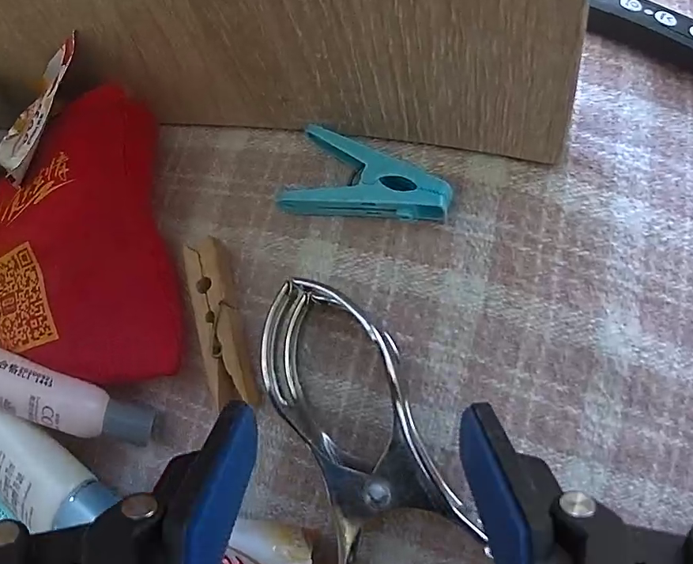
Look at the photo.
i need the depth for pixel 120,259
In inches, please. 6 inches
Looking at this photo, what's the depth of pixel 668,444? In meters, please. 0.11 meters
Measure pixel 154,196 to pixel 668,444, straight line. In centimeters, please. 20 centimeters
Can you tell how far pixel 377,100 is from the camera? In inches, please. 6 inches
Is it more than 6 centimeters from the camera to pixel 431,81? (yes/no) Yes
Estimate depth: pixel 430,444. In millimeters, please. 133 millimeters
